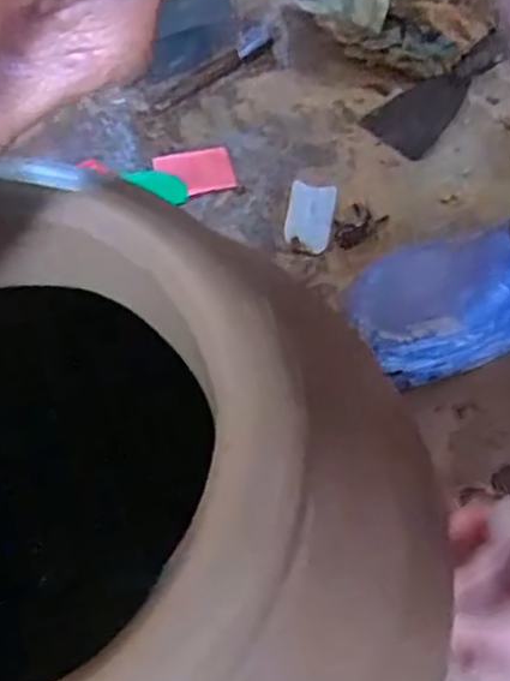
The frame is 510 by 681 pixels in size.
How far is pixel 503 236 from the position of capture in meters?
0.591

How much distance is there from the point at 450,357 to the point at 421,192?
186mm

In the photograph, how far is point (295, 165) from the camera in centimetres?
71.7

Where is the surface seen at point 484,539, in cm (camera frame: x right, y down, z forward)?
(14.3, 12.6, 49.0)

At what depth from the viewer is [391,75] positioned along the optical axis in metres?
0.775

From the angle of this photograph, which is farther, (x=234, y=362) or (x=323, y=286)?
(x=323, y=286)

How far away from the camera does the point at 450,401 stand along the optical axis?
0.610 meters

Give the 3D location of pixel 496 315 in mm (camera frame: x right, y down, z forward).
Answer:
(174, -18, 574)

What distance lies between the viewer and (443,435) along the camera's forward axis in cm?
58.9

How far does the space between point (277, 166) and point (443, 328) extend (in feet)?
0.778

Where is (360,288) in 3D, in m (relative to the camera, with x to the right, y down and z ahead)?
(0.083, -0.041, 0.618)

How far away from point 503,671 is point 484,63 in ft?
1.860

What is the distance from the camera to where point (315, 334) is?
26.0cm

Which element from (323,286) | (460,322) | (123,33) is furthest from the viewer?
(323,286)

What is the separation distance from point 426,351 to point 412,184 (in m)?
0.202

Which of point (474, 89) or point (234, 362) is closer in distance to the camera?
point (234, 362)

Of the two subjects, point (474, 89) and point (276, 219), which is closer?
point (276, 219)

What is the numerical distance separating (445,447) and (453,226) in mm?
206

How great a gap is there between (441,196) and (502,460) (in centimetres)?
24.8

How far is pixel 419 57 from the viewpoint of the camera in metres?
0.777

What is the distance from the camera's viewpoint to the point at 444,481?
1.866 feet

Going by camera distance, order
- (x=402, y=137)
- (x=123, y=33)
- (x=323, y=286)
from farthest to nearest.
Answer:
(x=402, y=137) > (x=323, y=286) > (x=123, y=33)

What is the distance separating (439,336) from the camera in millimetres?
574
